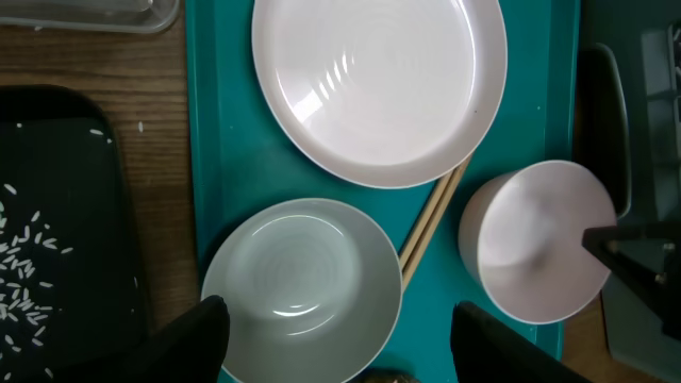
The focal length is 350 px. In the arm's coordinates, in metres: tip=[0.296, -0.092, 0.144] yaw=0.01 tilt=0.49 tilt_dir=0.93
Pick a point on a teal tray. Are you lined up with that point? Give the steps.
Teal tray: at (253, 173)
Where the gripper would land: (274, 227)
Offset right in the image ≈ -0.013 m
Offset up in the image ≈ 0.036 m
Image right, in the arm's axes = (cos(yaw), sin(yaw)) = (cos(0.01), sin(0.01)) = (1.000, 0.010)
Image up, in the arm's axes = (-sin(yaw), cos(yaw)) = (-0.010, 1.000)
Move = offset right * image right + offset up * image up = -0.013 * (1.000, 0.010) + 0.036 * (-0.010, 1.000) = (-0.013, 0.036) m
New position = tip + move = (0.296, -0.092) + (-0.013, 0.036) = (0.283, -0.056) m
Distance to move = sqrt((-0.013)^2 + 0.036^2) = 0.038 m
Lined up (within 0.02 m)? 0.038 >= 0.02, so no
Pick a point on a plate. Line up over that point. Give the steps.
Plate: at (381, 69)
Where the gripper would land: (274, 227)
Offset right in the image ≈ 0.076 m
Offset up in the image ≈ 0.110 m
Image right, in the arm's axes = (cos(yaw), sin(yaw)) = (cos(0.01), sin(0.01)) = (1.000, 0.010)
Image up, in the arm's axes = (-sin(yaw), cos(yaw)) = (-0.010, 1.000)
Move = offset right * image right + offset up * image up = 0.076 * (1.000, 0.010) + 0.110 * (-0.010, 1.000) = (0.075, 0.111) m
New position = tip + move = (0.296, -0.092) + (0.075, 0.111) = (0.371, 0.019) m
Distance to move = sqrt(0.075^2 + 0.111^2) = 0.134 m
Lined up before moving (within 0.02 m)? 0.134 >= 0.02, so no
